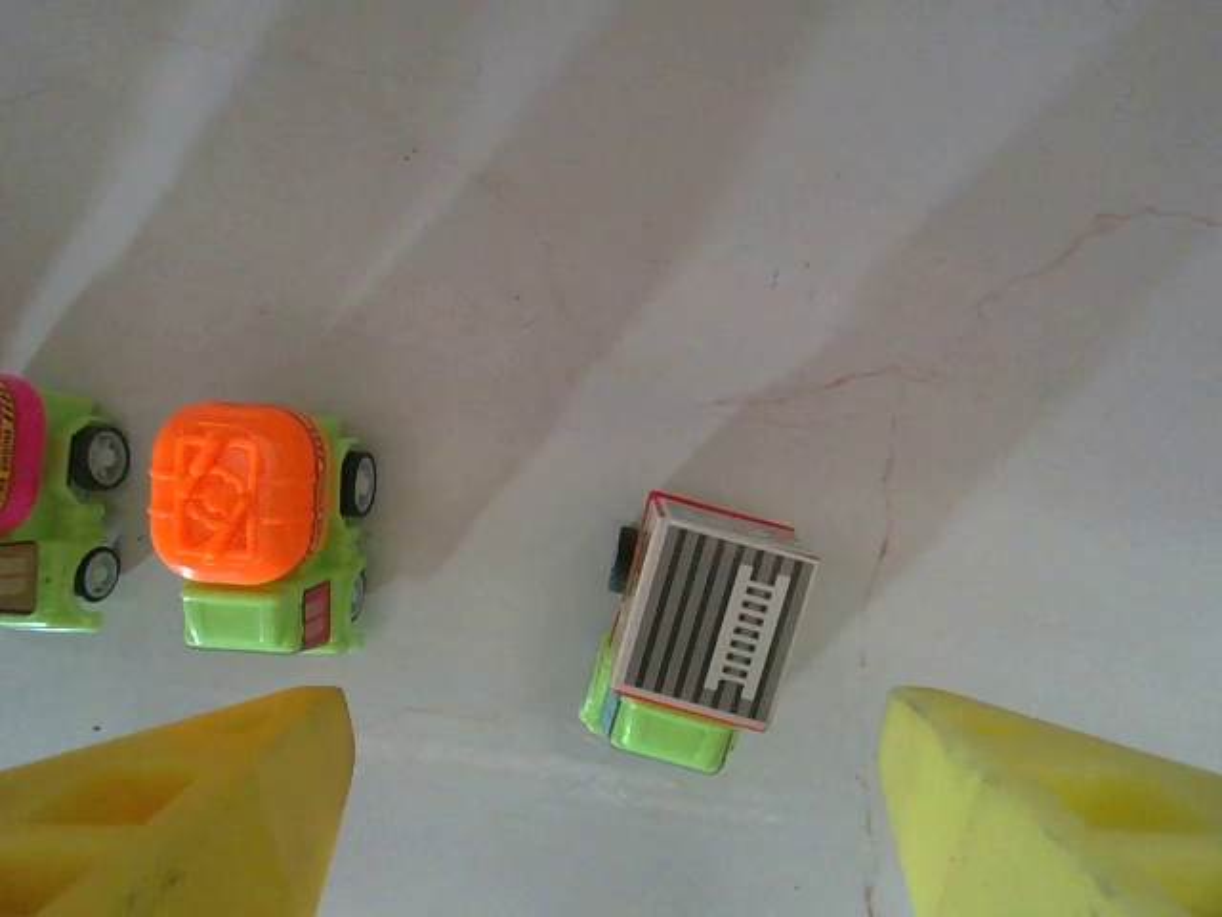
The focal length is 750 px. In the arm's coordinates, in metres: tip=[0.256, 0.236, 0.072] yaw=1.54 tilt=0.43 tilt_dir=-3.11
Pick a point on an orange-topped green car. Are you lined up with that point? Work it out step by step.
Orange-topped green car: pixel (260, 497)
Where the gripper would land: (620, 670)
Gap right in the picture: about -0.056 m
Gap up in the picture: about 0.026 m
Picture right, in the arm's axes = (cos(yaw), sin(yaw)) = (cos(1.54), sin(1.54)) = (0.031, 1.000)
Picture up, in the arm's axes = (-sin(yaw), cos(yaw)) = (-1.000, 0.031)
Move = gap right * picture right + gap up * picture up = -0.056 * (0.031, 1.000) + 0.026 * (-1.000, 0.031) = (-0.028, -0.055) m
Target = tip + move = (0.256, 0.236) + (-0.028, -0.055) = (0.228, 0.181) m
Distance to move = sqrt((-0.028)^2 + (-0.055)^2) = 0.062 m
Lined up (within 0.02 m)? 0.062 >= 0.02, so no
